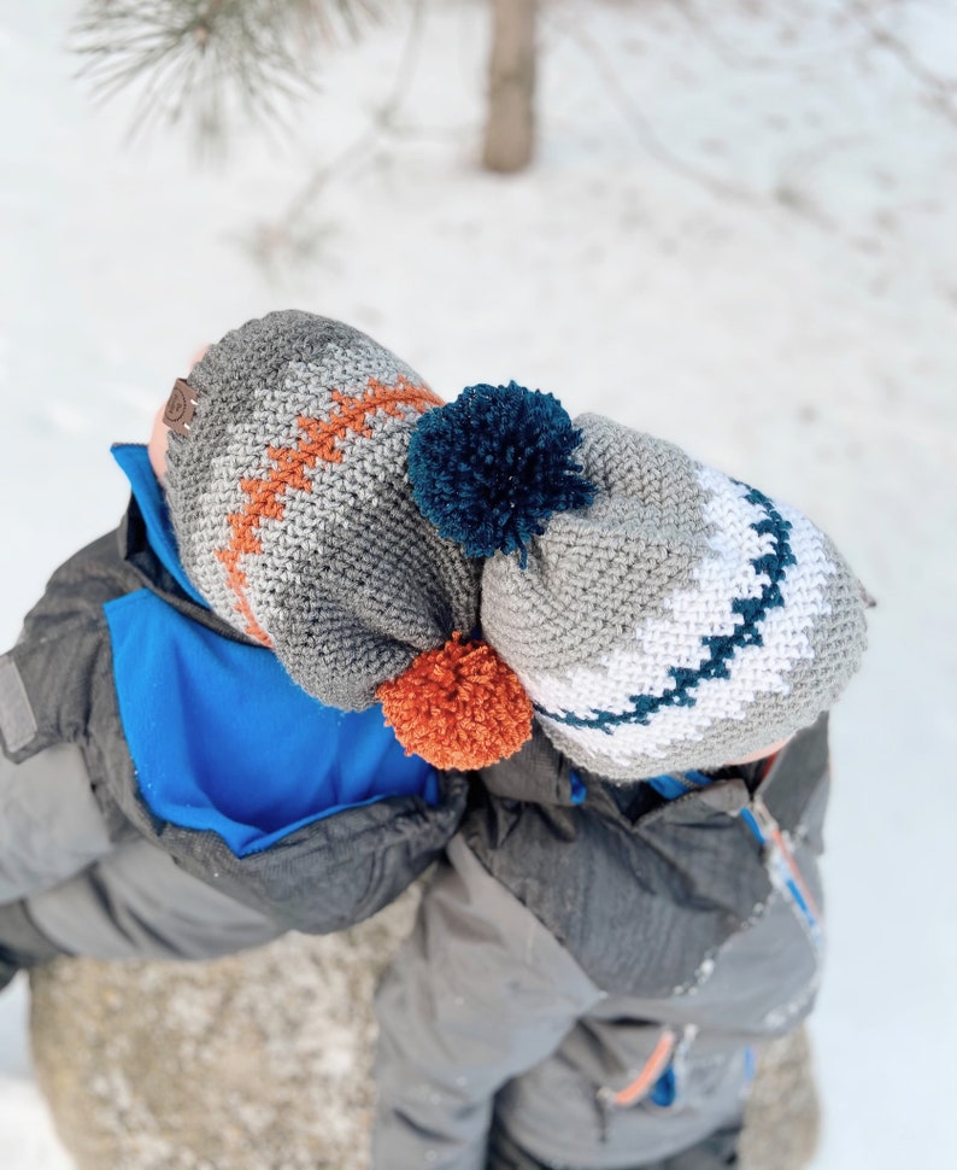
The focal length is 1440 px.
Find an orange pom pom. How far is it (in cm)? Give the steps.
Pixel: (458, 706)
Endpoints: (376, 694), (530, 718)
Size in the image = √((530 − 376)² + (718 − 694)²) = 156 px
Physical size ≈ 8.7 cm
Depth = focal length × physical size / size in the image = 1440 × 8.7 / 156 = 80.3 cm
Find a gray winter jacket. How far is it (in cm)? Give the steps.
Pixel: (599, 965)
Endpoints: (375, 1146), (827, 781)
Size in the image = √((827 − 375)² + (1146 − 781)²) = 581 px
Physical size ≈ 41.3 cm
Depth = focal length × physical size / size in the image = 1440 × 41.3 / 581 = 102.4 cm
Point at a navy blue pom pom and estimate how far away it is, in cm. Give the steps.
Pixel: (495, 467)
Endpoints: (414, 493), (580, 440)
Size in the image = √((580 − 414)² + (493 − 440)²) = 174 px
Physical size ≈ 9.2 cm
Depth = focal length × physical size / size in the image = 1440 × 9.2 / 174 = 76.1 cm
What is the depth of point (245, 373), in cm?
80.2
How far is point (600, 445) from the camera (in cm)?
80.1
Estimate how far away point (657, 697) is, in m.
0.787
